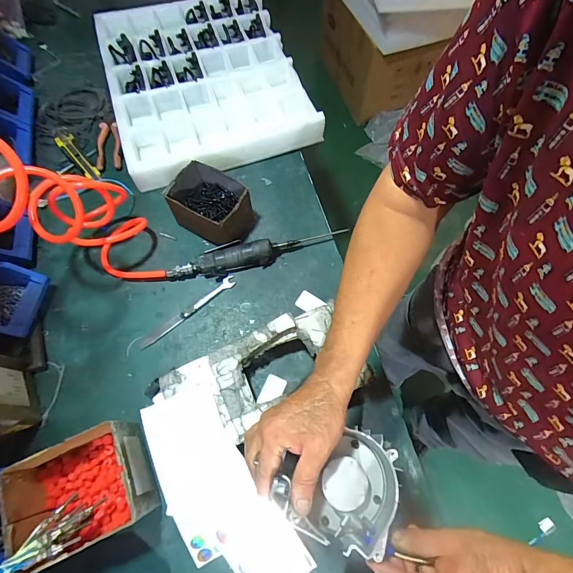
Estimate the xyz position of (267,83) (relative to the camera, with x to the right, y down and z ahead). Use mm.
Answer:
(-46, -492, 823)

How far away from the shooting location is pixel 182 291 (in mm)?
677

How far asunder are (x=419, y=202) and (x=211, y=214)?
452mm

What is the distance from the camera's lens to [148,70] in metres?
0.790

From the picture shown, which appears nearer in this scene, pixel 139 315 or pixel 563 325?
pixel 563 325

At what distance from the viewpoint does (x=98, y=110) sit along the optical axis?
2.614 ft

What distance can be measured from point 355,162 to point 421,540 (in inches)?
62.96

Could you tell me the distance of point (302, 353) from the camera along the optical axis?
2.113 feet

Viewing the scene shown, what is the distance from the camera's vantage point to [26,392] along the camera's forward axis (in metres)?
0.574

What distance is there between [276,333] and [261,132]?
470mm

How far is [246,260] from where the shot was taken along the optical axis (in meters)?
0.677

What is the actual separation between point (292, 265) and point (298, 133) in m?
0.308

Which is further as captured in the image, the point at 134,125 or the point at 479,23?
the point at 134,125

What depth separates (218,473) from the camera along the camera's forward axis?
532 mm

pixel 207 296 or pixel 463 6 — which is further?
pixel 463 6

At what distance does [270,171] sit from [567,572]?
757mm

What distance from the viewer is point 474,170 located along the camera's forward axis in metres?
0.265

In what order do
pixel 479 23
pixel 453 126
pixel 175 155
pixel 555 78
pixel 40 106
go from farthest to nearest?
pixel 40 106 > pixel 175 155 > pixel 453 126 > pixel 479 23 > pixel 555 78

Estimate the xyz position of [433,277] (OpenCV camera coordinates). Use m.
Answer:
(0.237, -0.016, 0.552)

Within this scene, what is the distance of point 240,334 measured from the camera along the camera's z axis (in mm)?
655

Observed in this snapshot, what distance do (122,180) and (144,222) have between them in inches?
5.93

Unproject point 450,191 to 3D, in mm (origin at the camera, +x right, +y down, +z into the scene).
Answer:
(149, -87, 306)

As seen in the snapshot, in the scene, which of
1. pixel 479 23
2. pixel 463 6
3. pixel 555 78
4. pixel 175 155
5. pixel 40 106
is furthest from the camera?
pixel 463 6
